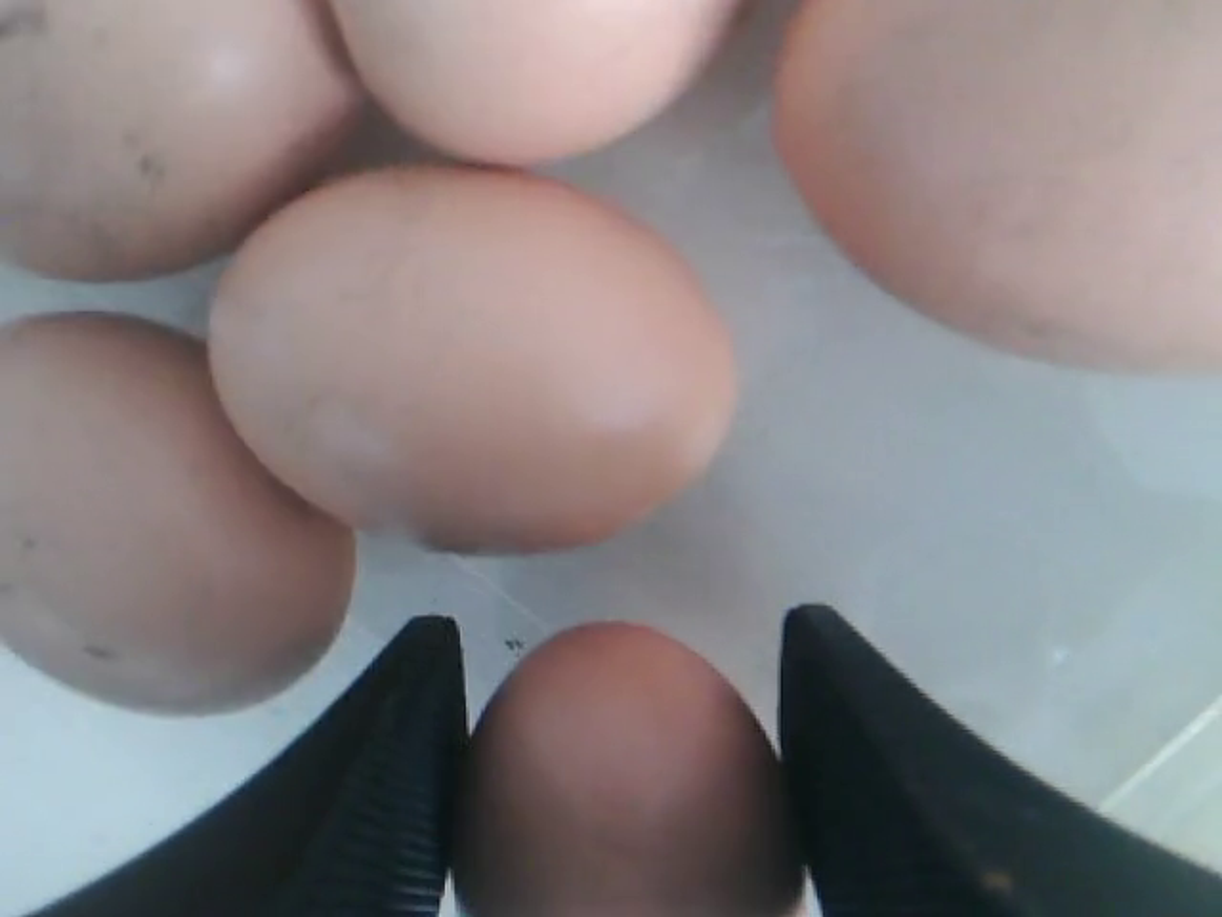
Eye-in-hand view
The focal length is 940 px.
**If you measured the brown egg at [472, 362] with a tape, what would you get along its longest side in cm? Answer in JSON.**
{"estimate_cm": 5.5}

**the brown egg at [472, 362], width
Measure in cm. Answer in JSON.**
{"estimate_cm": 3.9}

